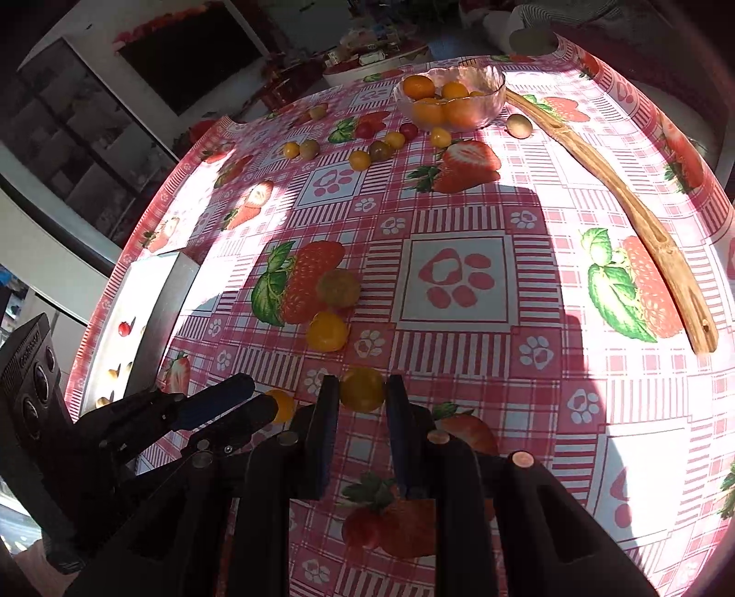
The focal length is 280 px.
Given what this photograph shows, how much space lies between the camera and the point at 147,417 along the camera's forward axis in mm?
123

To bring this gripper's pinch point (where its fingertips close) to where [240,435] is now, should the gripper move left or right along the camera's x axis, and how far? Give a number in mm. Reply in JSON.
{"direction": "left", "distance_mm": 63}

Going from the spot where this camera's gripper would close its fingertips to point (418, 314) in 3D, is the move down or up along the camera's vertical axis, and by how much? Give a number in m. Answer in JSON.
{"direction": "up", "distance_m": 0.036}

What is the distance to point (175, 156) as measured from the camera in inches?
62.16

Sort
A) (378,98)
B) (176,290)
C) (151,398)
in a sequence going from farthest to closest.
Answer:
(378,98), (176,290), (151,398)

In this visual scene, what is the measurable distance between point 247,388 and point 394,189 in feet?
0.629

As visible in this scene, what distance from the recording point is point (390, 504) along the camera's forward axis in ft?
0.399

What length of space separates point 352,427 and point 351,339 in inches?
2.15

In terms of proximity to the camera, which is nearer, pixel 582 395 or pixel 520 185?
pixel 582 395

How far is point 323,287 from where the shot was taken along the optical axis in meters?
0.174

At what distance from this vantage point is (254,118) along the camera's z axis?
227.4cm

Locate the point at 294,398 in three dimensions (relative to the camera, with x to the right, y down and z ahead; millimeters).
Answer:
(-42, 54, 173)

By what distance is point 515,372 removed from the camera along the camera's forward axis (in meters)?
0.127

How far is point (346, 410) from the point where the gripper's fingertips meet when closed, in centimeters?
3.4

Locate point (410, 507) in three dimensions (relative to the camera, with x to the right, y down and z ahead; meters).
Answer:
(0.026, 0.098, 0.117)

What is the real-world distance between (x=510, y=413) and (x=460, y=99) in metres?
0.241

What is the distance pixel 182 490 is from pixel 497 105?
0.329 meters

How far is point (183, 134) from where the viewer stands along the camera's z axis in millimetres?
1732

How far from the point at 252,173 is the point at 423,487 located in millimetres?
440

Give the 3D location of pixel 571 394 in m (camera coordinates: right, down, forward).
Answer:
(0.107, 0.041, 0.109)

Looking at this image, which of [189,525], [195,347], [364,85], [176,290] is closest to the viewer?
[189,525]

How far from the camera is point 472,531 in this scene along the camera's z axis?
4.3 cm

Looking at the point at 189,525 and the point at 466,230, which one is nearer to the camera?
the point at 189,525

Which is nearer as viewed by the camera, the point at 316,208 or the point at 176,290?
the point at 316,208

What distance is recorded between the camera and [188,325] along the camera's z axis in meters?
0.258

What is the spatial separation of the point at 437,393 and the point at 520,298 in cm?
7.1

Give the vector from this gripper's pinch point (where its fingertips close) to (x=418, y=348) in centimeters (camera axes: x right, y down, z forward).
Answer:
(3.2, -1.7, 2.7)
